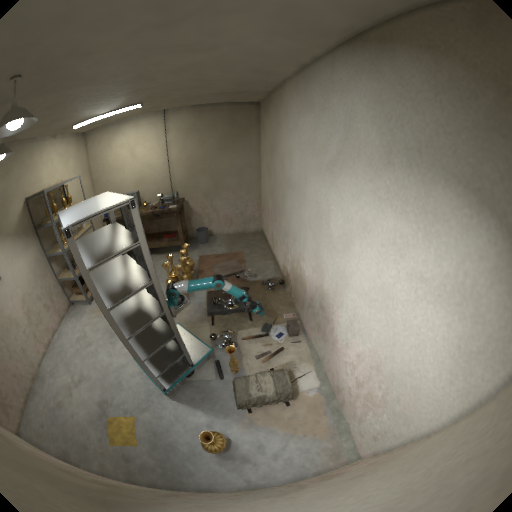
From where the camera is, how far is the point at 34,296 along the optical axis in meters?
1.592

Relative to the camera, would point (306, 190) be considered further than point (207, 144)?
No

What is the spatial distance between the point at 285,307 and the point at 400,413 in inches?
74.01

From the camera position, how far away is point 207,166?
138.15 inches

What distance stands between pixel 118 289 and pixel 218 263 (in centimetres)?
234.7

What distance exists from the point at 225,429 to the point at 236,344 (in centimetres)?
88.8

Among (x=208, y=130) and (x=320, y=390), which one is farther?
(x=208, y=130)

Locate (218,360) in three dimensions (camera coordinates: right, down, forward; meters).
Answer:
(-0.367, 1.024, 1.864)

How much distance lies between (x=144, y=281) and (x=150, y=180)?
121.57 inches

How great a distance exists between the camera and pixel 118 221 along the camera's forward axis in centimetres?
314.4

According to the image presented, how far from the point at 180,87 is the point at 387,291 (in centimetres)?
272.1

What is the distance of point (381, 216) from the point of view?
2.967 ft

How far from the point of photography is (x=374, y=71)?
2.076 ft

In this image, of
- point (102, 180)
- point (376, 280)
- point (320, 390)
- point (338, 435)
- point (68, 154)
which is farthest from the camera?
point (102, 180)

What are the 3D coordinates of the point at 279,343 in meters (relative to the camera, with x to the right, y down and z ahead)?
(0.246, 0.917, 2.064)

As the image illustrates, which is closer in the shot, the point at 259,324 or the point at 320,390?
the point at 320,390

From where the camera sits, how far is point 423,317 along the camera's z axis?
66.0 cm

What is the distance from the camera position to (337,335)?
4.805 feet

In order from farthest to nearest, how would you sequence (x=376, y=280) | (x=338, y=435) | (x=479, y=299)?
(x=338, y=435)
(x=376, y=280)
(x=479, y=299)

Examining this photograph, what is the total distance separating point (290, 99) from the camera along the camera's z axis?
1752 mm

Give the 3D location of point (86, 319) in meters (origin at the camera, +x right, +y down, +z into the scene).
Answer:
(-2.385, 0.894, 2.188)

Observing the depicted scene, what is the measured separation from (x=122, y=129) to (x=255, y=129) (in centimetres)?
246.6

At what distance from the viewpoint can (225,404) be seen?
1492 millimetres
